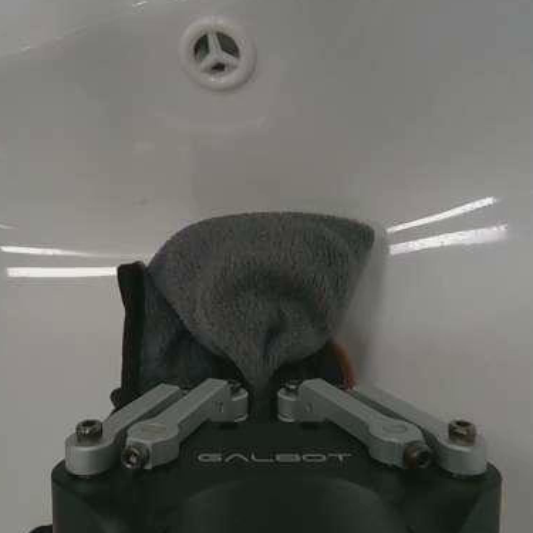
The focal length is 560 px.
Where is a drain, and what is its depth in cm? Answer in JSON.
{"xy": [216, 50], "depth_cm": 20.4}
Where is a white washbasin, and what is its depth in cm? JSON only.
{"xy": [466, 85], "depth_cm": 19.2}
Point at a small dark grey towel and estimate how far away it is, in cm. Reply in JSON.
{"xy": [252, 290], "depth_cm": 17.5}
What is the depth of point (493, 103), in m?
0.193
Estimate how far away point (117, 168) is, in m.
0.244
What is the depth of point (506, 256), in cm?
20.6
